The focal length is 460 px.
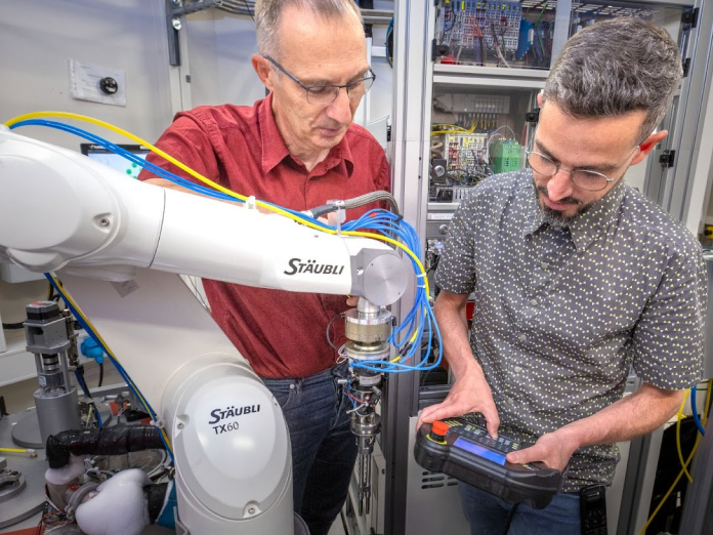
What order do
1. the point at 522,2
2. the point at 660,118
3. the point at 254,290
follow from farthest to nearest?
the point at 522,2, the point at 254,290, the point at 660,118

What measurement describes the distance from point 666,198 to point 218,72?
258cm

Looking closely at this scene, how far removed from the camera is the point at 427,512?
148 centimetres

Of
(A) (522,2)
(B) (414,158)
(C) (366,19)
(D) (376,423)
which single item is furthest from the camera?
(C) (366,19)

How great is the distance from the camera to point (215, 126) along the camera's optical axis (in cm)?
101

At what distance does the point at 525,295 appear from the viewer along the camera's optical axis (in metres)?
0.98

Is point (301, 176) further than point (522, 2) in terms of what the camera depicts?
No

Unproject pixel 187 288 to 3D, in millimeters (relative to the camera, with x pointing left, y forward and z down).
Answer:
(243, 661, 31)

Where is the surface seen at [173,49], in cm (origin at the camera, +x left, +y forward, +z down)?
(105, 270, -124)

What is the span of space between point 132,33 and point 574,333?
276 centimetres

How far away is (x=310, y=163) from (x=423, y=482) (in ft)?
3.46

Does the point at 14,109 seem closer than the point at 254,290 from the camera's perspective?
No

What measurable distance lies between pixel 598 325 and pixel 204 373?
28.4 inches

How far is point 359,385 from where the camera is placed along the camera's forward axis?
65 centimetres

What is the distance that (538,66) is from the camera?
6.04 feet

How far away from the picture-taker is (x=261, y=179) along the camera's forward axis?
1052mm

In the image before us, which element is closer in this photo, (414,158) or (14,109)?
(414,158)

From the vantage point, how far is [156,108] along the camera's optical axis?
276 cm

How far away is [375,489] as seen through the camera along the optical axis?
1.64 meters

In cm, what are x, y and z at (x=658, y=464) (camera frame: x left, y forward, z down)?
(-122, 187, 81)

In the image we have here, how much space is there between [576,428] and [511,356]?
0.62ft

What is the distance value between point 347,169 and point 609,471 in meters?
0.91

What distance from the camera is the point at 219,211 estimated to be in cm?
55
